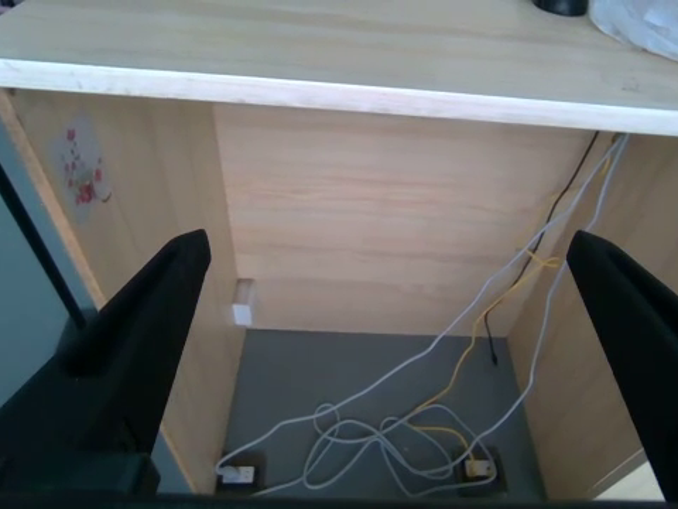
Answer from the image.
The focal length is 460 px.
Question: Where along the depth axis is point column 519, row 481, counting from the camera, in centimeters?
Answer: It's 106.5 cm away.

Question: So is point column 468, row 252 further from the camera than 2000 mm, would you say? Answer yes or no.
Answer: No.

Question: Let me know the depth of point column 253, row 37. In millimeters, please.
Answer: I'd estimate 333 mm.

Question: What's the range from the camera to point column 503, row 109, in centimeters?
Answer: It's about 29.5 cm away.

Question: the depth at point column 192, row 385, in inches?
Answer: The depth is 31.5 in.

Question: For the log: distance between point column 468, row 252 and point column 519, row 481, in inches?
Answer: That's roughly 21.1 in.

